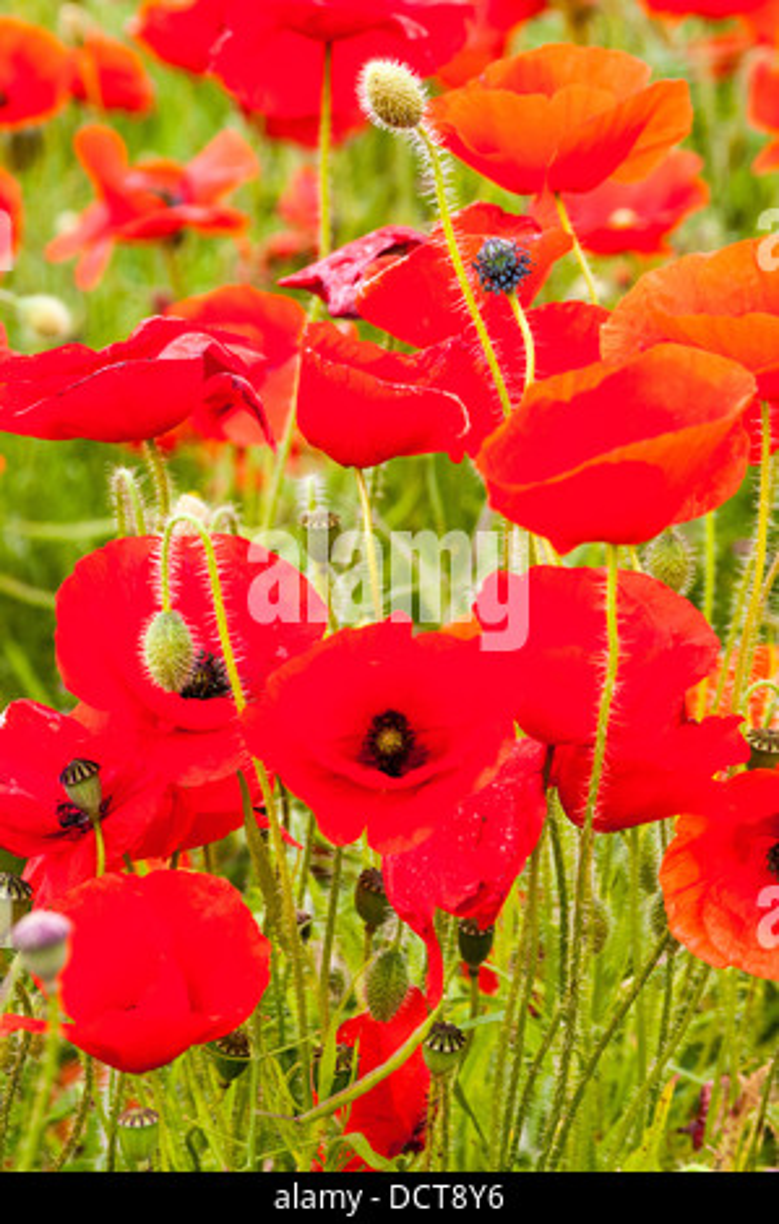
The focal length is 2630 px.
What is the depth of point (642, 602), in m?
0.69
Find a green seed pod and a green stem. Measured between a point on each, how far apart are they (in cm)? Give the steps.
Green seed pod: pixel (170, 652), depth ≈ 67.5 cm
Green stem: pixel (462, 272), depth ≈ 69.0 cm
Gap in the image plane ≈ 12.5 cm
Depth gap = 69.0 - 67.5 = 1.5 cm
Distance = sqrt(gap in the image plane^2 + depth gap^2) = sqrt(12.5^2 + 1.5^2) = 12.6 cm
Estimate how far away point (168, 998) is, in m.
0.66
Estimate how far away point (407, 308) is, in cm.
75.5
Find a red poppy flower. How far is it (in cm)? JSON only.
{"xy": [618, 449], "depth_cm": 61.1}
